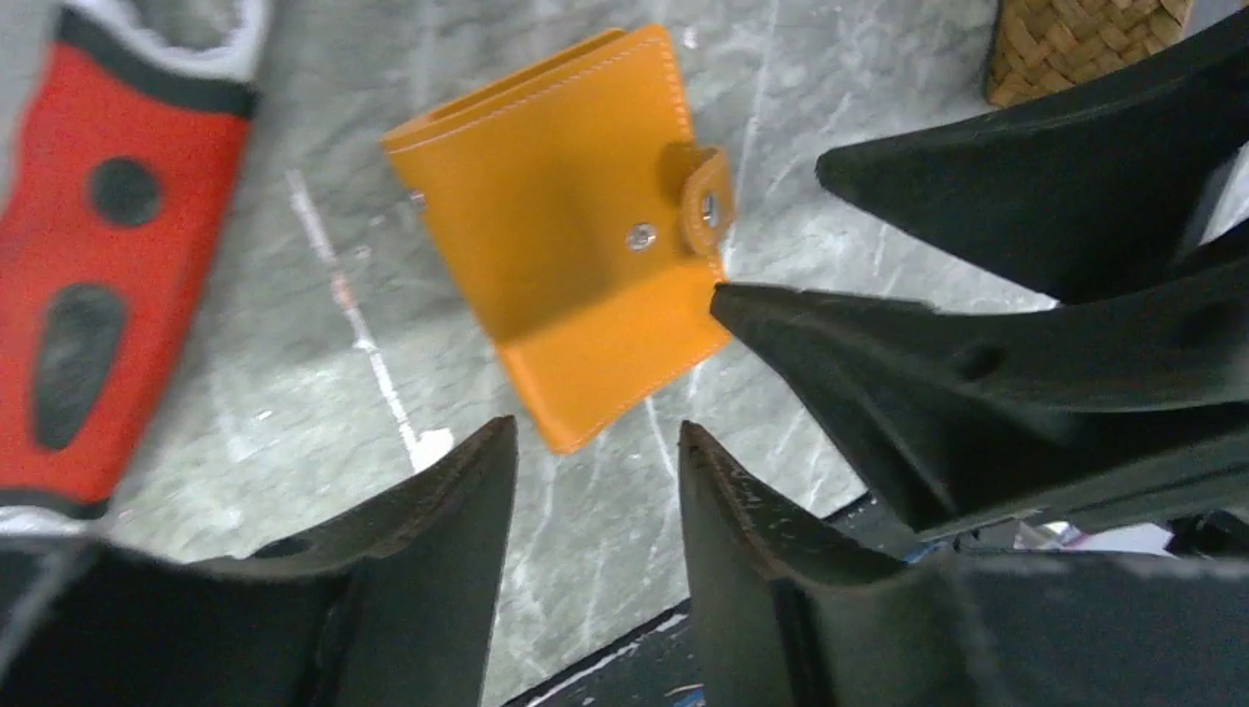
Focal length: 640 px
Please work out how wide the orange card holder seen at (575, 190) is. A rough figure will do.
~8 cm
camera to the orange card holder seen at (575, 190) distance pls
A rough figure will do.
~17 cm
